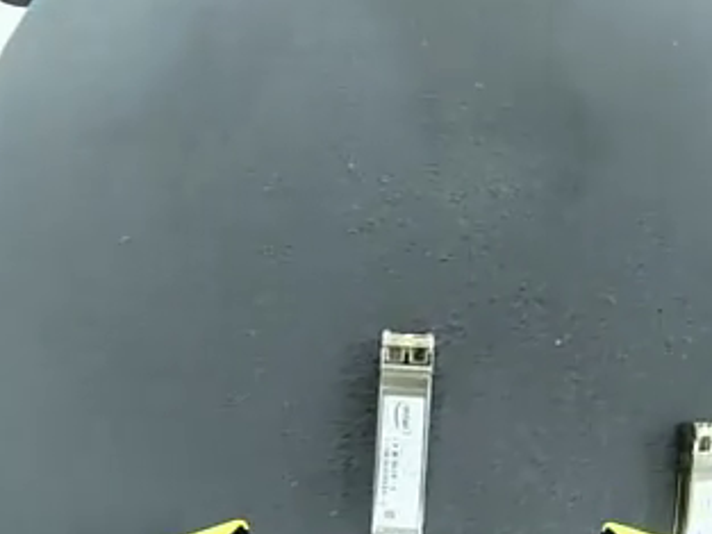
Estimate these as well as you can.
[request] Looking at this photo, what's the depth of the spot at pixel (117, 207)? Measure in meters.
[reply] about 0.166 m
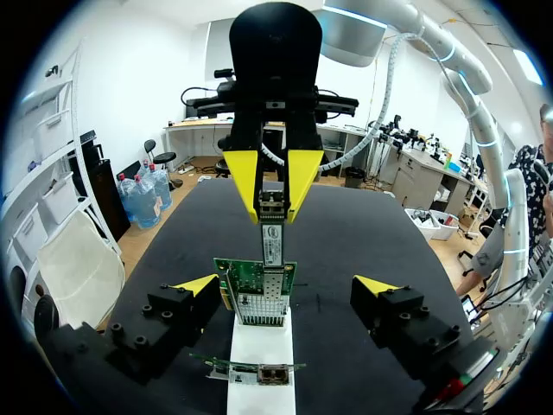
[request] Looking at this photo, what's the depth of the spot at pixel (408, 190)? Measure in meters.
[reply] about 1.606 m
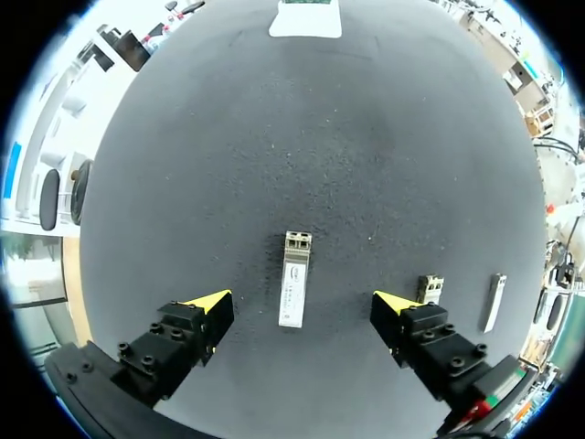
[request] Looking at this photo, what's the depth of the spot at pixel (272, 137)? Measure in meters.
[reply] about 0.118 m
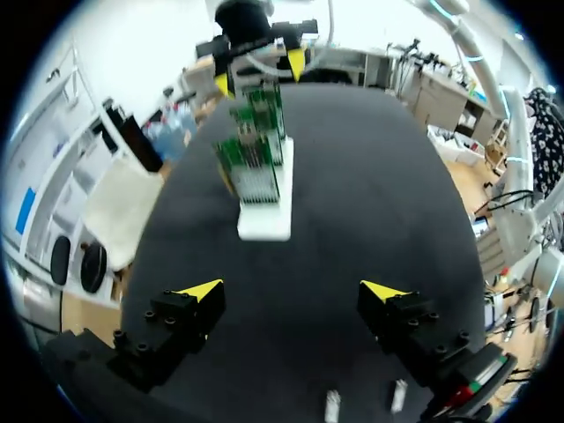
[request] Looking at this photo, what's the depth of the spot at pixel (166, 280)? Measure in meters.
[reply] about 0.240 m
